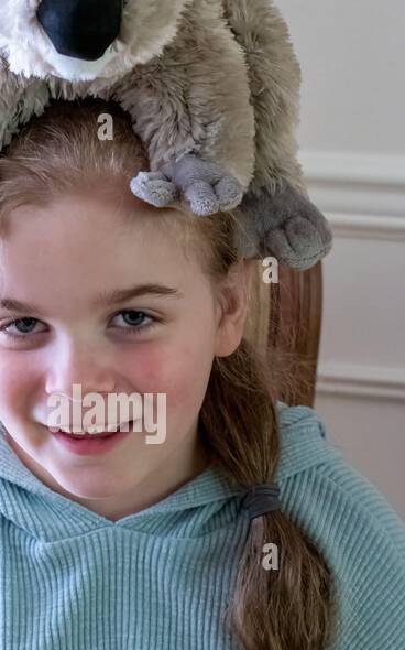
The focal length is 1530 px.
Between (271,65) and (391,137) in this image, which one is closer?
(271,65)

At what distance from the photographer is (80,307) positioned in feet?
3.33

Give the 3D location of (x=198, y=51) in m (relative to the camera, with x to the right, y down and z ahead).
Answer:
(0.00, -0.18, 1.01)

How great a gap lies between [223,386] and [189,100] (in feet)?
0.88

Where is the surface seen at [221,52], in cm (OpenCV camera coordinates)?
(1, -17, 101)

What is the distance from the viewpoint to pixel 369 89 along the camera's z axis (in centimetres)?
180

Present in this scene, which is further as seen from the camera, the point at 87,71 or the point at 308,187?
the point at 308,187

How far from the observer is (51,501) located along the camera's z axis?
1129mm

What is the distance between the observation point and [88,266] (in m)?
1.01

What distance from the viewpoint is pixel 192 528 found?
1.15 meters

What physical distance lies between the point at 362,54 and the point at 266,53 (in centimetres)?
78

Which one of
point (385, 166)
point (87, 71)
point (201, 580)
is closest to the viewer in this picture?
point (87, 71)

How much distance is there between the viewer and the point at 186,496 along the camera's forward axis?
1141 mm

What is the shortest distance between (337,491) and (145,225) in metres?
0.28

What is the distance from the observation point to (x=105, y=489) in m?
1.06

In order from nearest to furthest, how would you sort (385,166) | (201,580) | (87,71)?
(87,71)
(201,580)
(385,166)

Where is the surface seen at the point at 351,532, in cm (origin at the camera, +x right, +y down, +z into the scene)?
(11, 16, 117)

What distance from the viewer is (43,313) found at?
102 centimetres

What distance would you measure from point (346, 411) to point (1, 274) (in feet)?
3.11

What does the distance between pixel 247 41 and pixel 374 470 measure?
3.20 ft

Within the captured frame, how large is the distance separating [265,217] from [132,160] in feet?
0.35

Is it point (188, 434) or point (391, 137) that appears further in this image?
point (391, 137)

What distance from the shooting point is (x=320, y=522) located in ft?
3.81
